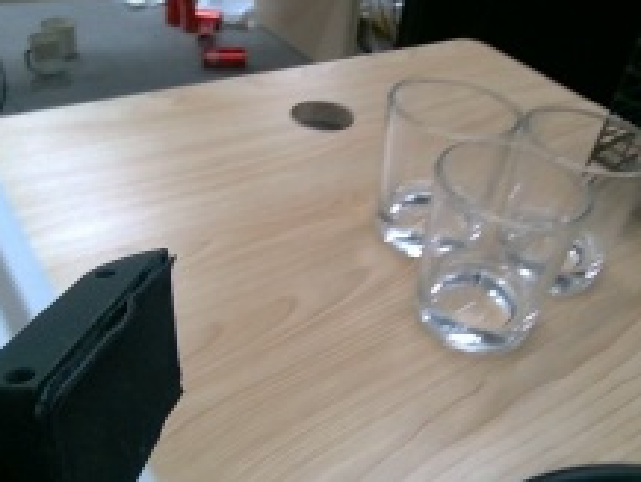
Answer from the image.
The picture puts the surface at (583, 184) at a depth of 301 millimetres.
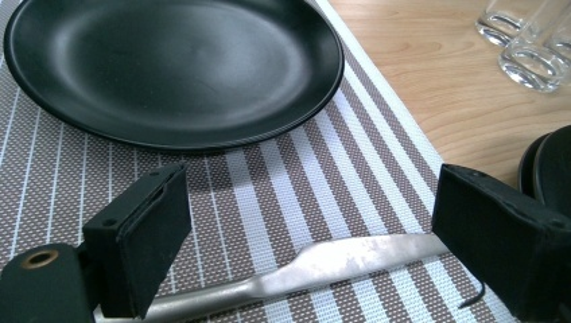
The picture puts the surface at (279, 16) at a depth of 256 millimetres.
